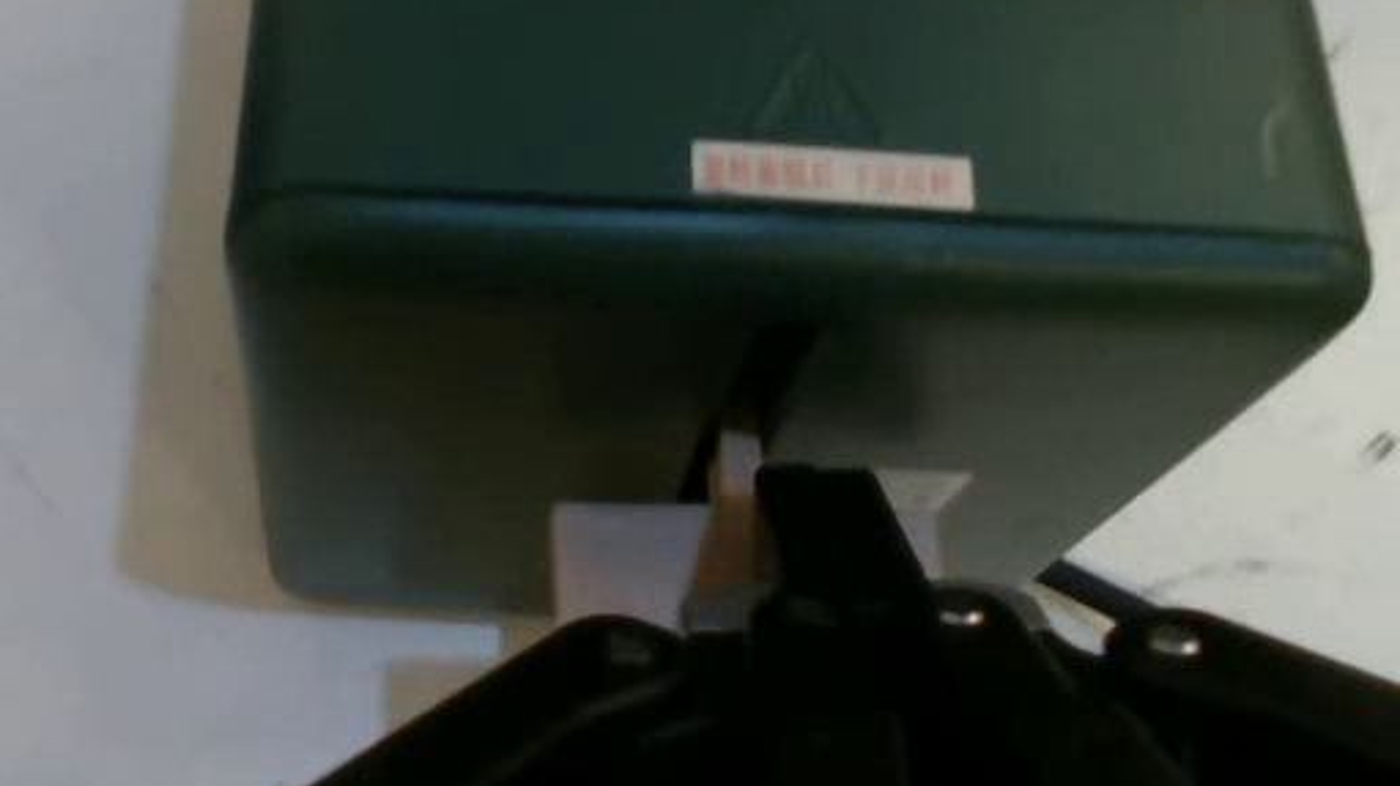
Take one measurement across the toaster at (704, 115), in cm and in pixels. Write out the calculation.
Actual size ~ 12.1 cm
Endpoints: (242, 115), (1332, 115)
Size in the image = 1332 - 242 = 1090 px
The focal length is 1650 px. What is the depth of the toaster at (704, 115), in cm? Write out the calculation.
Depth = focal length * actual size / size in the image = 1650 * 12.1 / 1090 = 18.3 cm
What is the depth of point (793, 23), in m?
0.186
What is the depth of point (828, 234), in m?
0.175
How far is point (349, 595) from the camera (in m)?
0.295
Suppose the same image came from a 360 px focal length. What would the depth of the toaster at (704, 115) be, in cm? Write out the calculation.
Depth = focal length * actual size / size in the image = 360 * 12.1 / 1090 = 4.0 cm
